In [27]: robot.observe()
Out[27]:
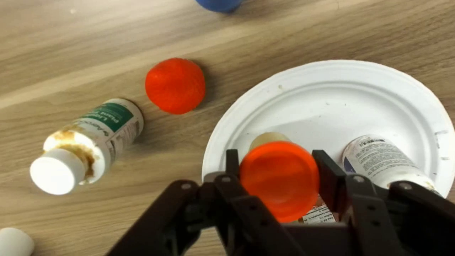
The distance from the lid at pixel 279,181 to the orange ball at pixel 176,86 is 9.4 cm.
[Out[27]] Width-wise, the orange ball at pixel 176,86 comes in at 4.3 cm.
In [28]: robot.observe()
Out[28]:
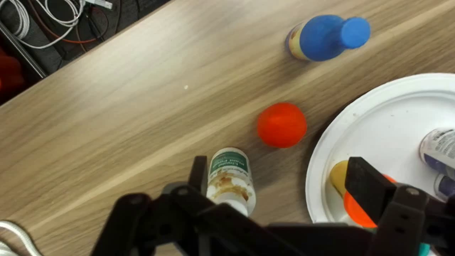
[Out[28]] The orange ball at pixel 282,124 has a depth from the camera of 22.4 cm.
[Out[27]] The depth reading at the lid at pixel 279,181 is 15.8 cm.
